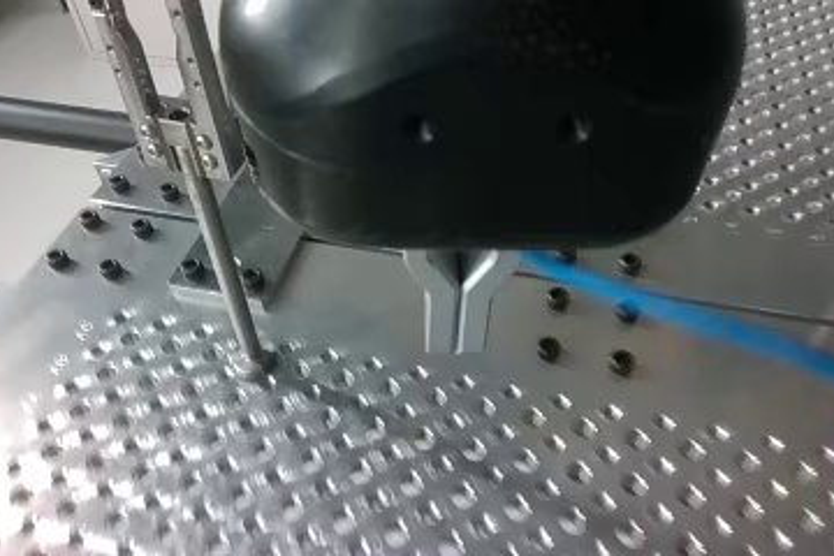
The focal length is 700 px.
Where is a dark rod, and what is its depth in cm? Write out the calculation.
Pixel: (66, 126)
Edges: (17, 139), (22, 100)
Span in pixels = √((22 - 17)² + (139 - 100)²) = 39 px
Real span ≈ 2.7 cm
Distance = focal length × real span / span in pixels = 700 × 2.7 / 39 = 48.5 cm
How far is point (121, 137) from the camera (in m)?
0.481
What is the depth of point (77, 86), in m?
1.754
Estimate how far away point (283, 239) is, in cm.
35.0
